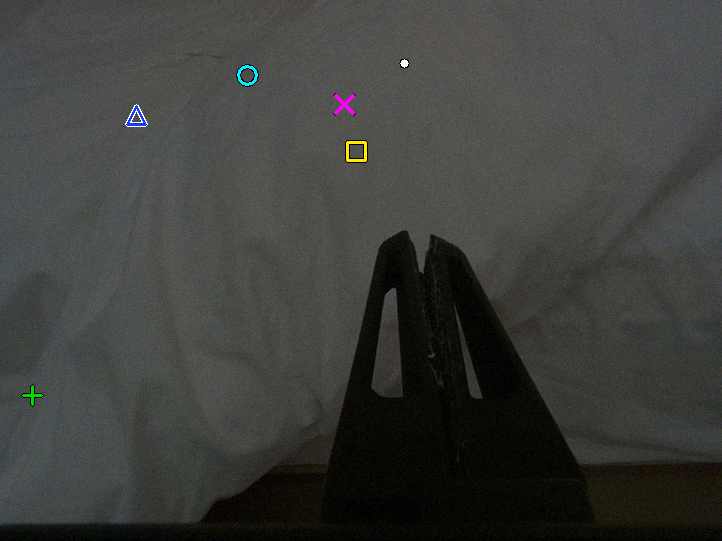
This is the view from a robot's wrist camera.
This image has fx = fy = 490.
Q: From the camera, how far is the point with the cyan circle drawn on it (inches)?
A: roughly 14.3 inches
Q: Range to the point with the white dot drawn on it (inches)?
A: roughly 13.5 inches
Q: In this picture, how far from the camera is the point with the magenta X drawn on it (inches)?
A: roughly 12.7 inches
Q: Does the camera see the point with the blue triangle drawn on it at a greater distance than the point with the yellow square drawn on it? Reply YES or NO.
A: YES
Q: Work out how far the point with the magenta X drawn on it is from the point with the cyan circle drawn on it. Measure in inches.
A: roughly 3.5 inches
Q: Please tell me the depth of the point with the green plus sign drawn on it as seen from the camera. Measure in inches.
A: roughly 11.6 inches
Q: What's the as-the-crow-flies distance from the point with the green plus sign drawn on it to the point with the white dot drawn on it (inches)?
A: roughly 12.5 inches
